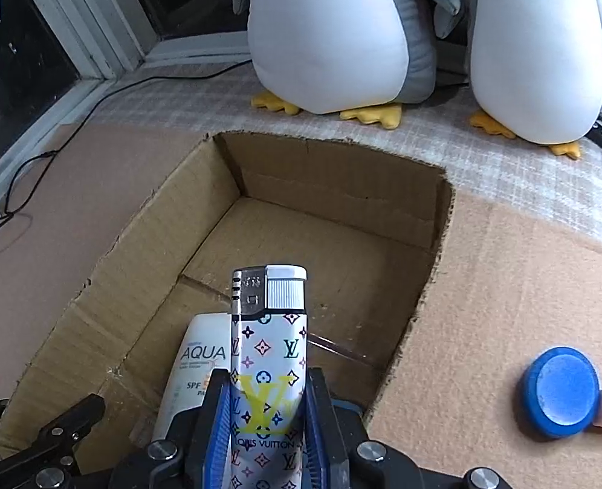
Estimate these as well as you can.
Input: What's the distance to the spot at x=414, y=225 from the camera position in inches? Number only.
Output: 9
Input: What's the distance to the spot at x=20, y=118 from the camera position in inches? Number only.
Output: 18
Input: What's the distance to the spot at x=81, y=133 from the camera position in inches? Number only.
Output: 18
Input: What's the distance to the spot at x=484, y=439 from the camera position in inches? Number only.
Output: 6
